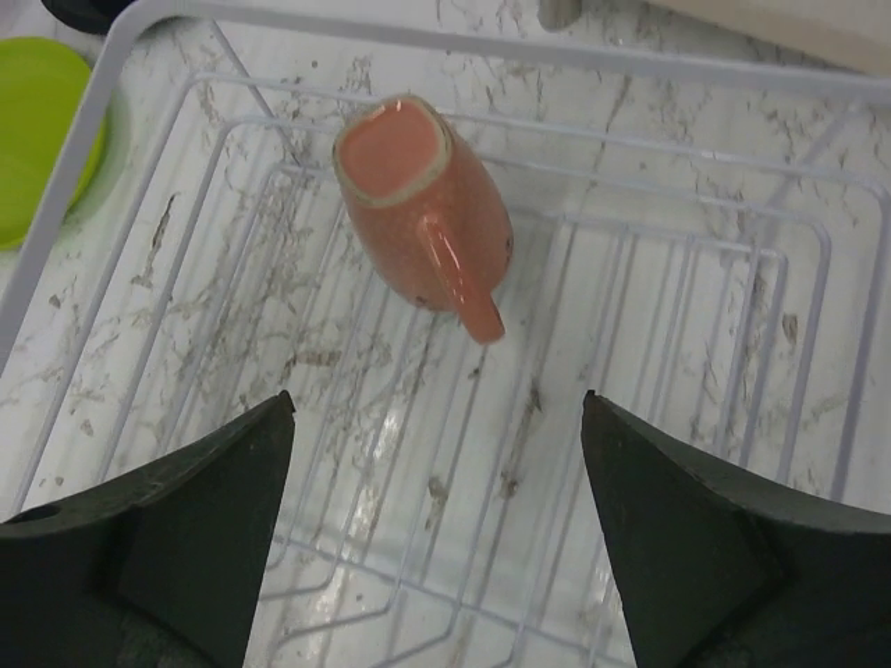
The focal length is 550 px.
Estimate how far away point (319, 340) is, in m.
0.301
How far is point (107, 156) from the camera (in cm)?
35.1
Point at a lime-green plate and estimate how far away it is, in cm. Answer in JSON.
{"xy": [45, 77], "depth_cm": 35.6}
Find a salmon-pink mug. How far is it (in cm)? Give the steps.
Pixel: (425, 208)
Edges: (370, 113), (500, 337)
Apparent size = √((500 − 370)² + (337 − 113)²) = 259 px
Physical size ≈ 10.0 cm
Distance from the camera = focal length × physical size ÷ apparent size = 550 × 10.0 ÷ 259 = 21.2 cm
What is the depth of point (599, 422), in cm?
13.6
